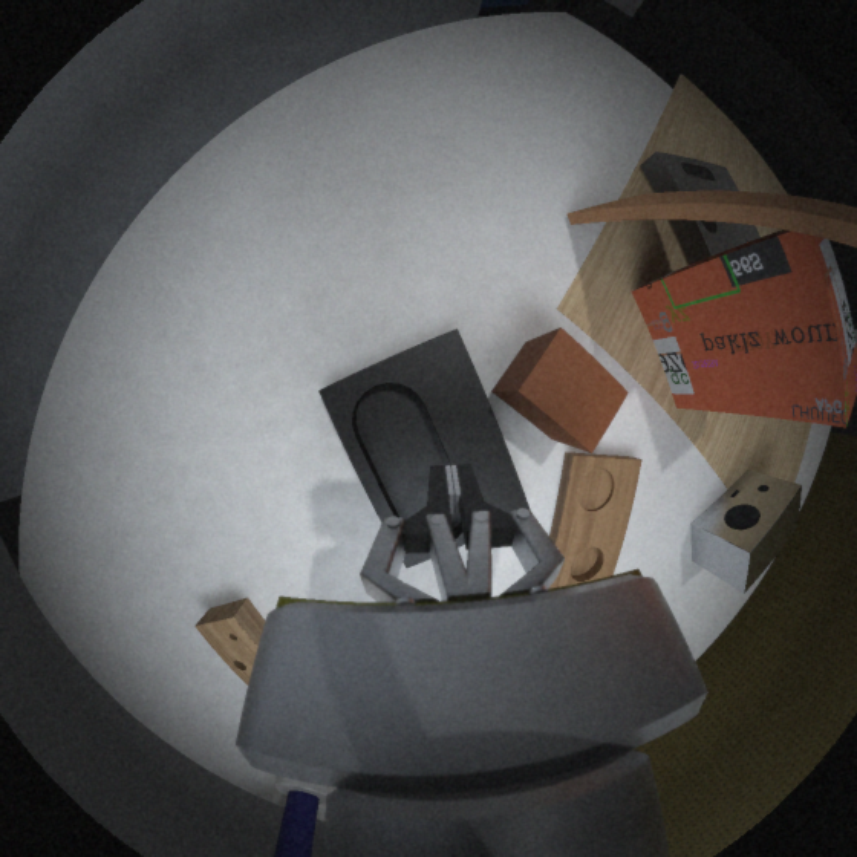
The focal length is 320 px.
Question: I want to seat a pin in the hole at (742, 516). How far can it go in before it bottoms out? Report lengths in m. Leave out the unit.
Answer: 0.025

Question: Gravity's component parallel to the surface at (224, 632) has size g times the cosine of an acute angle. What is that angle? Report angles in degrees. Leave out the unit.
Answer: 88

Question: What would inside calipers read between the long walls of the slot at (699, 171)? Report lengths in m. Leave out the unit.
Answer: 0.016

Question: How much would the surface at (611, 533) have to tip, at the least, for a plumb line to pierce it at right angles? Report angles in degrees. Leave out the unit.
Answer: 0

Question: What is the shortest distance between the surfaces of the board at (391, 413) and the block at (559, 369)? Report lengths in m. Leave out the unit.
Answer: 0.007

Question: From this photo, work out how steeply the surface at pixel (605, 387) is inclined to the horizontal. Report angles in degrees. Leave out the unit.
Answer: 0

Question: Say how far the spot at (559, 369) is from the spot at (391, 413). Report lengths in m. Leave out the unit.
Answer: 0.094

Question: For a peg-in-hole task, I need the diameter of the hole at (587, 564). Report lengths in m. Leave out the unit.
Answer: 0.028

